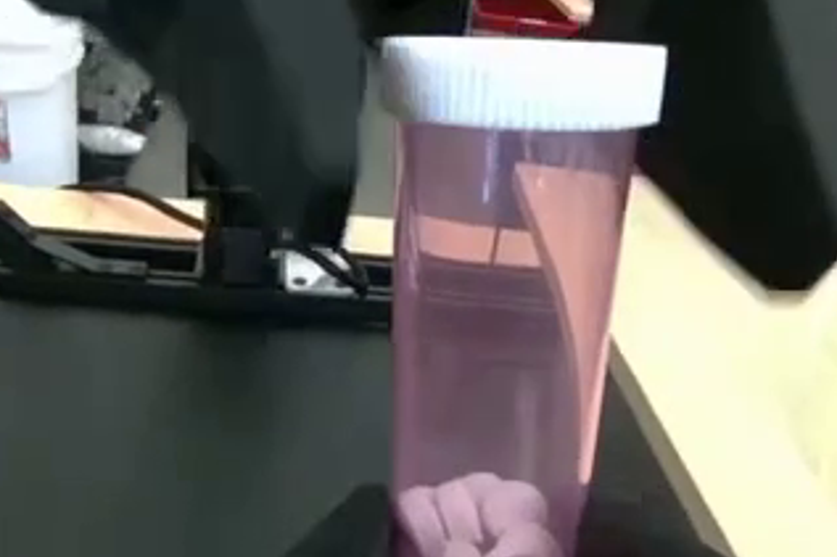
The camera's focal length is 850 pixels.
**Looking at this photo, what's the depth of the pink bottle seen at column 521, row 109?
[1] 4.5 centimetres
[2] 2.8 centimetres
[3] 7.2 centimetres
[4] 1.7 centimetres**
[3]

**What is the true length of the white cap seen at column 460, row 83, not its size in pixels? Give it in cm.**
2.5 centimetres

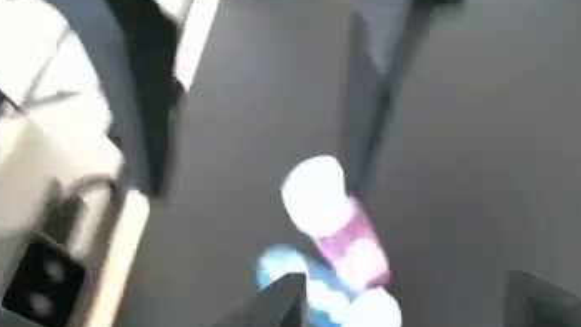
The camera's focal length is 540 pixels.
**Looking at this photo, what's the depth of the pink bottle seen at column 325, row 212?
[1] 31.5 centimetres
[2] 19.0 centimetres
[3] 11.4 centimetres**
[2]

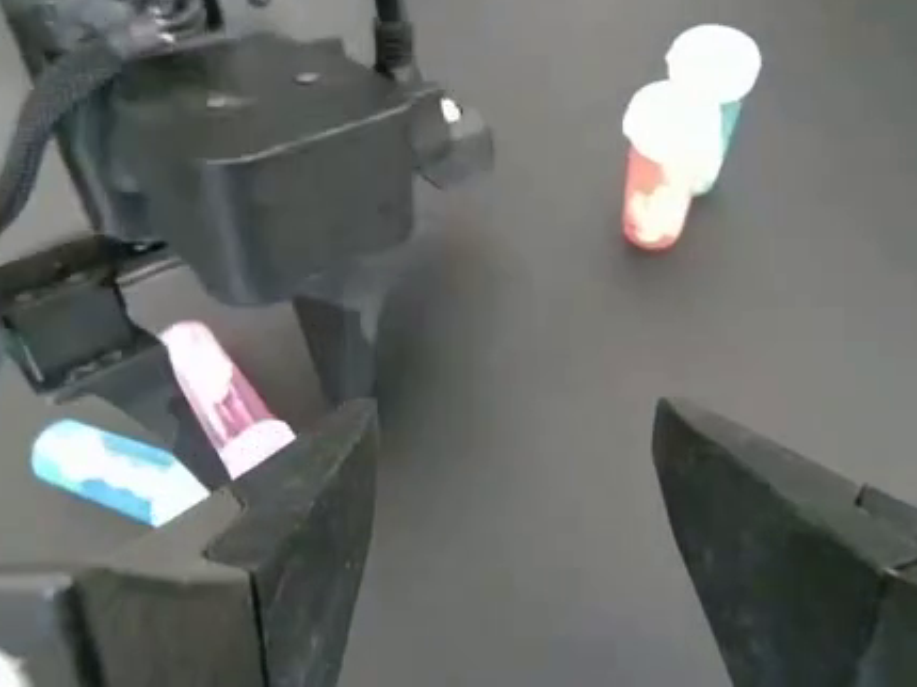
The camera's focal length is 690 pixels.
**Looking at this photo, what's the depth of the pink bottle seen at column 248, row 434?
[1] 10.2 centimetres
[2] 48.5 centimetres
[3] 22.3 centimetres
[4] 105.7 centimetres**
[3]

